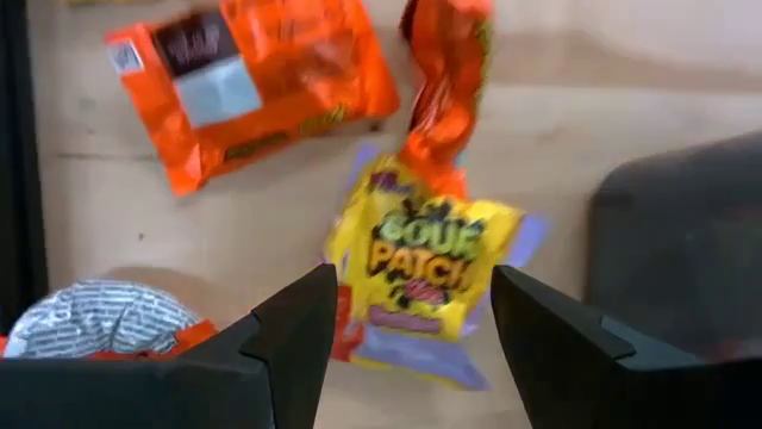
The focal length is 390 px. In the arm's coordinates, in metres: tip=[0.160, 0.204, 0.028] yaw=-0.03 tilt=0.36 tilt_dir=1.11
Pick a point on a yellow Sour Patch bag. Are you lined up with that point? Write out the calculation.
Yellow Sour Patch bag: pixel (417, 246)
Spot straight below the gripper: (402, 271)
Gap right in the picture: about 0.005 m
Gap up in the picture: about 0.008 m
Picture right, in the arm's axes = (cos(yaw), sin(yaw)) = (cos(-0.03), sin(-0.03)) = (1.000, -0.030)
Picture up, in the arm's axes = (-sin(yaw), cos(yaw)) = (0.030, 1.000)
Move = gap right * picture right + gap up * picture up = 0.005 * (1.000, -0.030) + 0.008 * (0.030, 1.000) = (0.005, 0.008) m
Goal = tip + move = (0.160, 0.204) + (0.005, 0.008) = (0.165, 0.212) m
Length of the move = sqrt(0.005^2 + 0.008^2) = 0.009 m
Lined up (within 0.02 m)? 0.009 < 0.02, so yes
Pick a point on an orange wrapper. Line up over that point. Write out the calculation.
Orange wrapper: pixel (247, 75)
Spot straight below the gripper: (402, 271)
Gap right in the picture: about -0.051 m
Gap up in the picture: about 0.063 m
Picture right, in the arm's axes = (cos(yaw), sin(yaw)) = (cos(-0.03), sin(-0.03)) = (1.000, -0.030)
Picture up, in the arm's axes = (-sin(yaw), cos(yaw)) = (0.030, 1.000)
Move = gap right * picture right + gap up * picture up = -0.051 * (1.000, -0.030) + 0.063 * (0.030, 1.000) = (-0.049, 0.065) m
Goal = tip + move = (0.160, 0.204) + (-0.049, 0.065) = (0.111, 0.269) m
Length of the move = sqrt((-0.049)^2 + 0.065^2) = 0.081 m
Lined up before moving (within 0.02 m)? 0.081 >= 0.02, so no
